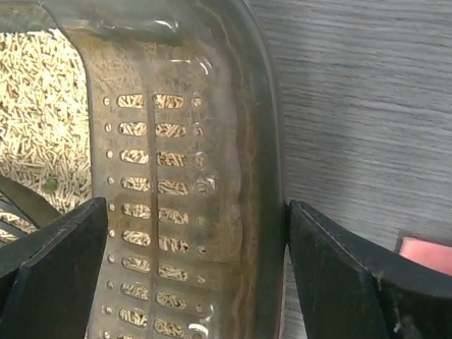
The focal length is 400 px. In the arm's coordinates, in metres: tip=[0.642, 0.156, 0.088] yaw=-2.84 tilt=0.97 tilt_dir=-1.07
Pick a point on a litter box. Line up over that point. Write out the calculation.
Litter box: pixel (165, 36)
Going straight down, the gripper lands at: (196, 208)
Error right in the picture ≈ -0.004 m
Error up in the picture ≈ 0.058 m
Picture right, in the arm's axes = (cos(yaw), sin(yaw)) = (cos(-2.84), sin(-2.84)) = (-0.955, -0.297)
Picture up, in the arm's axes = (-sin(yaw), cos(yaw)) = (0.297, -0.955)
Move = error right × picture right + error up × picture up = -0.004 × (-0.955, -0.297) + 0.058 × (0.297, -0.955) = (0.021, -0.054) m
Goal = tip + move = (0.642, 0.156) + (0.021, -0.054) = (0.663, 0.102) m
Distance to move = √(0.021² + (-0.054)²) = 0.058 m
Already lined up (within 0.02 m)? 0.058 ≥ 0.02, so no
